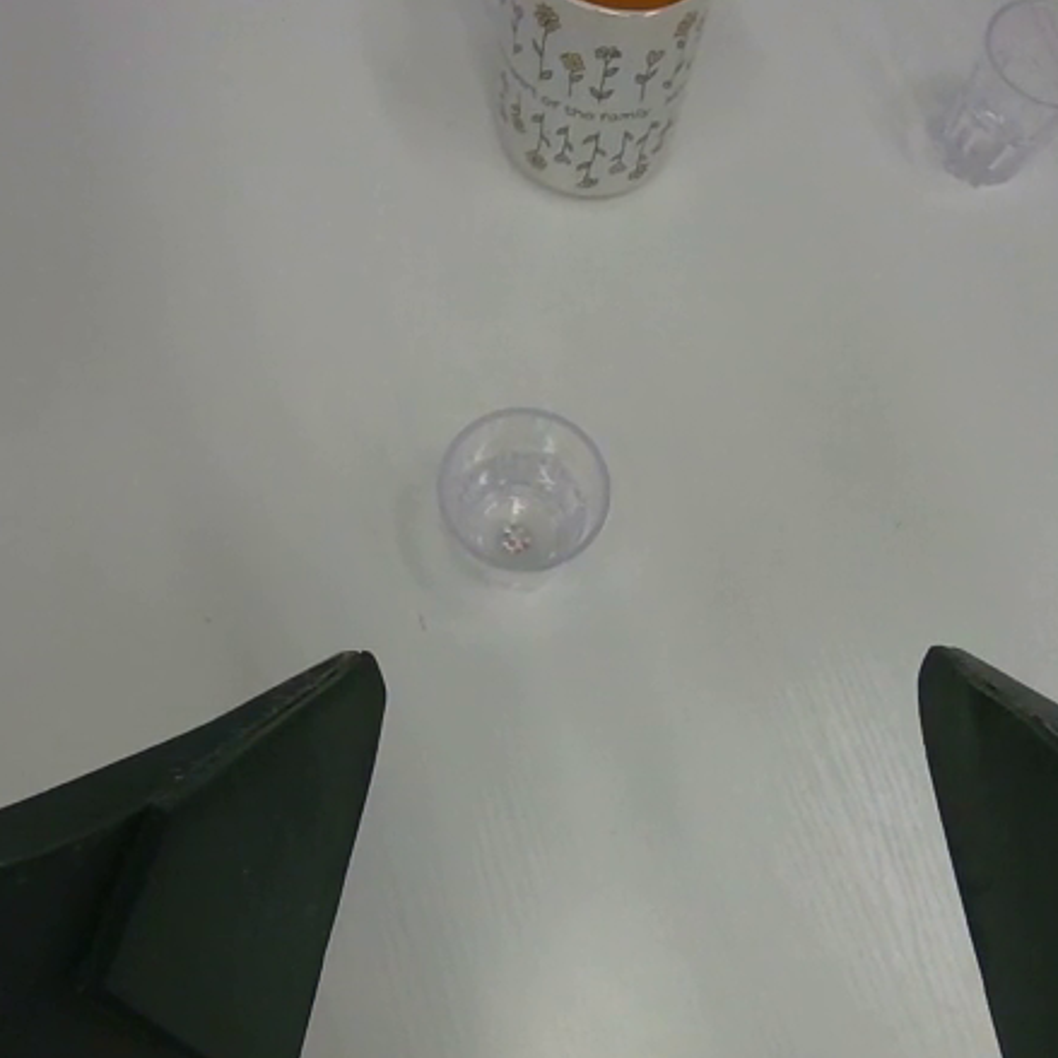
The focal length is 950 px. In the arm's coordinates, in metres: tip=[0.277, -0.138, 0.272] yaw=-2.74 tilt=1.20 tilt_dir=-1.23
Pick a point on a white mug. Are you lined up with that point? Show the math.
White mug: pixel (594, 75)
Going straight down, the gripper lands at: (553, 794)
Offset right in the image ~ 0.001 m
Offset up in the image ~ 0.279 m
Image right, in the arm's axes = (cos(yaw), sin(yaw)) = (cos(-2.74), sin(-2.74)) = (-0.920, -0.391)
Image up, in the arm's axes = (-sin(yaw), cos(yaw)) = (0.391, -0.920)
Move = offset right * image right + offset up * image up = 0.001 * (-0.920, -0.391) + 0.279 * (0.391, -0.920) = (0.108, -0.257) m
Goal = tip + move = (0.277, -0.138) + (0.108, -0.257) = (0.385, -0.395) m
Distance to move = sqrt(0.108**2 + (-0.257)**2) = 0.279 m
Lined up (within 0.02 m)? 0.279 >= 0.02, so no
